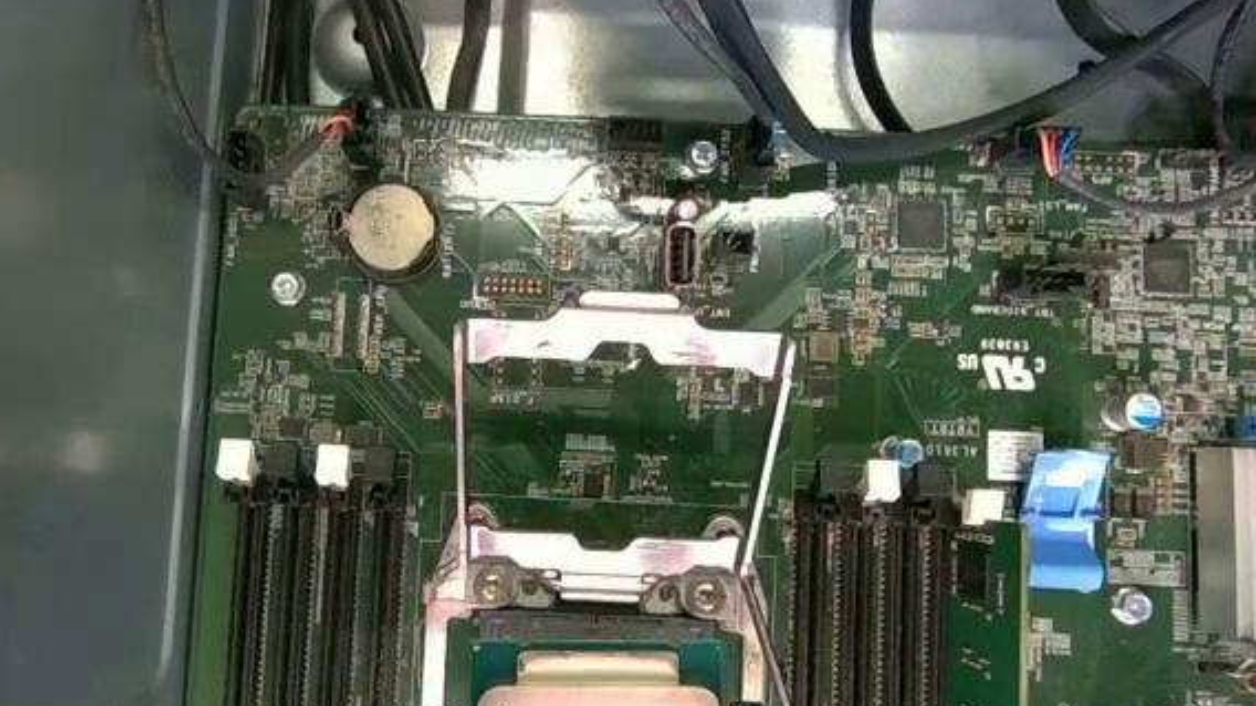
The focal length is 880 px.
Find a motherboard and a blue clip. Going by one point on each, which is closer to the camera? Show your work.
Motherboard: at (1002, 647), depth ~ 16.9 cm
Blue clip: at (1066, 479), depth ~ 19.2 cm
Depths: 16.9 < 19.2
Closer: motherboard
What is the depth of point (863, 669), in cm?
19.1
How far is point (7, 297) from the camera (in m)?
0.127
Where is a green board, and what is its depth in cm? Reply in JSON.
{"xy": [885, 268], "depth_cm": 20.3}
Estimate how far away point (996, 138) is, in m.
0.204
